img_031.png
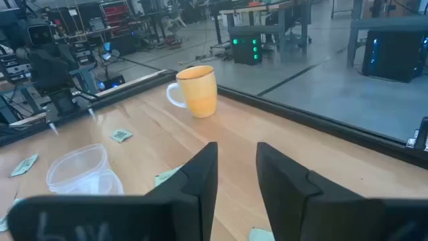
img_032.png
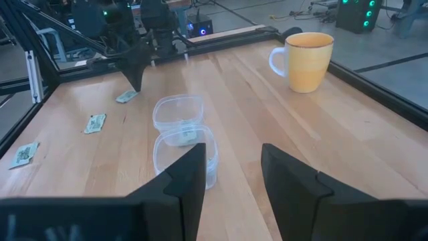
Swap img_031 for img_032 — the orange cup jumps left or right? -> right
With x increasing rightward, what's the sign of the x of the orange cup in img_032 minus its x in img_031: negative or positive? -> positive
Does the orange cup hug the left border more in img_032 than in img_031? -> no
